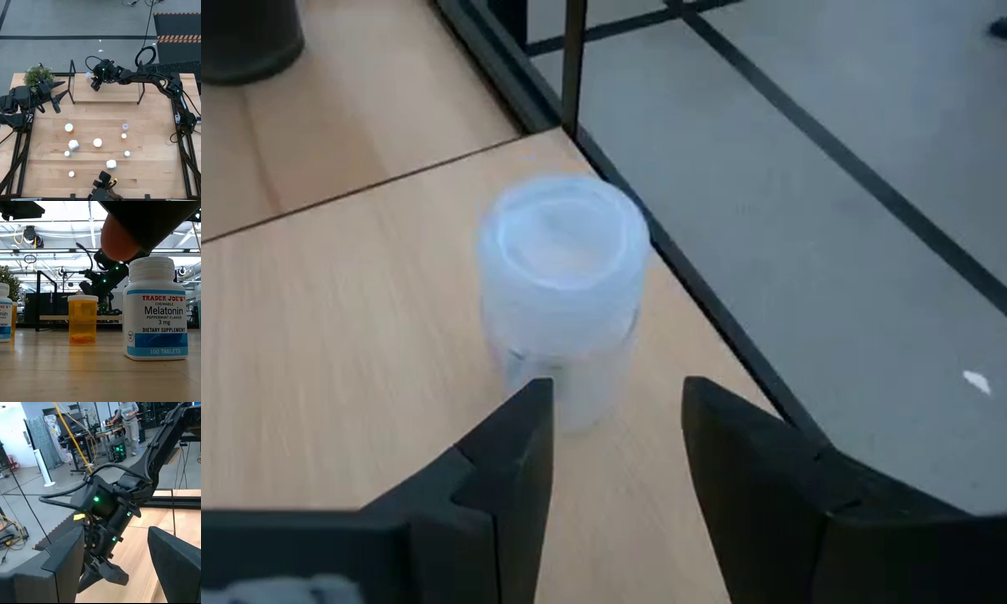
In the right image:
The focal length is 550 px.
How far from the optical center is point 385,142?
25.2cm

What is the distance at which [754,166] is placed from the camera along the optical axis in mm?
1476

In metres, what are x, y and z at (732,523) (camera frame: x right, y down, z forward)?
(0.019, 0.034, 0.083)

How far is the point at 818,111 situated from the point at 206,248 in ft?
5.701

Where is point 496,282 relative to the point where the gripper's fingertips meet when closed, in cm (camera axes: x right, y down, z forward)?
(-2.3, -2.2, -0.9)

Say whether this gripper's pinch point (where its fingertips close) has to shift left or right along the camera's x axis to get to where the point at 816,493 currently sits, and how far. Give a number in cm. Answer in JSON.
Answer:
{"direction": "right", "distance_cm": 2.2}

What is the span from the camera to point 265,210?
0.224 metres

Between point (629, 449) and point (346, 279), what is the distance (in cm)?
9.6

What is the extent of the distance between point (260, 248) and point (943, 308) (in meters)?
1.413

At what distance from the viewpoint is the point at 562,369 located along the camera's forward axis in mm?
116

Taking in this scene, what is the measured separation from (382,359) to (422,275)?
2.9 cm

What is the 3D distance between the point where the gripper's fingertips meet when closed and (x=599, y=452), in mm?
31

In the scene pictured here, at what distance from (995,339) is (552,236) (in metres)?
1.432

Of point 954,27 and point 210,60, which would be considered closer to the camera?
point 210,60

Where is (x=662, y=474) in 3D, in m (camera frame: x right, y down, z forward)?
(0.014, 0.042, 0.133)

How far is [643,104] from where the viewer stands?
5.184ft

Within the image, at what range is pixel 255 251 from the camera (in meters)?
0.159

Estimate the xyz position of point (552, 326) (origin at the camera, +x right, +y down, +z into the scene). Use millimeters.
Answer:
(-10, 5, 104)

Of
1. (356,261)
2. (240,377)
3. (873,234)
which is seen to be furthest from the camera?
(873,234)

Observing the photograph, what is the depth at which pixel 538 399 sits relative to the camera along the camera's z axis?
9.2 centimetres

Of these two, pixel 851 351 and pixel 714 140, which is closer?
pixel 851 351

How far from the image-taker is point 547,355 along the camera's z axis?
11.2cm

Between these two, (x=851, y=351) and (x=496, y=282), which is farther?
(x=851, y=351)

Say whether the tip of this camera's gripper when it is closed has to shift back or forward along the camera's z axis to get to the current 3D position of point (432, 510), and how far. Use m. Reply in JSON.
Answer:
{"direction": "back", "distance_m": 0.054}

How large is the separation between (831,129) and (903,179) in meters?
0.238

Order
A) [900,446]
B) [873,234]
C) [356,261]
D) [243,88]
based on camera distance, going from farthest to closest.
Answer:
[873,234] > [900,446] > [243,88] > [356,261]

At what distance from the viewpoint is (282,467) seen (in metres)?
0.126
